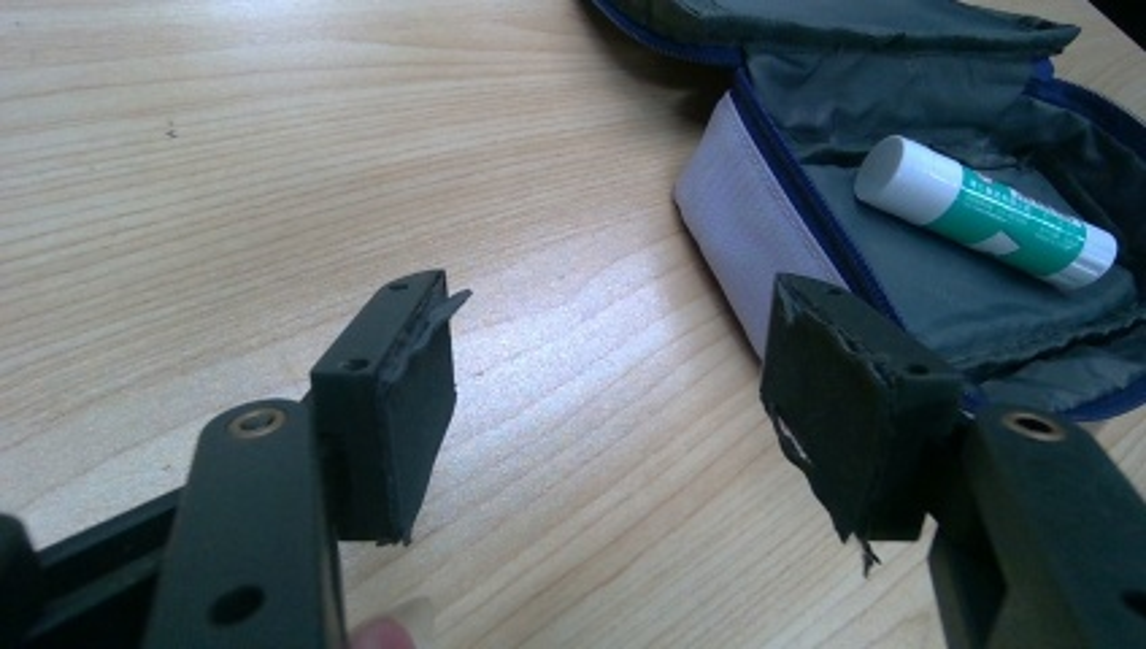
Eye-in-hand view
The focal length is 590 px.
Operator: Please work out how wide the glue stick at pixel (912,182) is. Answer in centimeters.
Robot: around 2.3 centimeters
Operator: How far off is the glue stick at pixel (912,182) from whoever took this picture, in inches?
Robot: around 8.1 inches
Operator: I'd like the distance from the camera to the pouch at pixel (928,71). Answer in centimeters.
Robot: around 23.1 centimeters
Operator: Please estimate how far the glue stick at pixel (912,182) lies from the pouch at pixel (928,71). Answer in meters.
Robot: around 0.061 meters
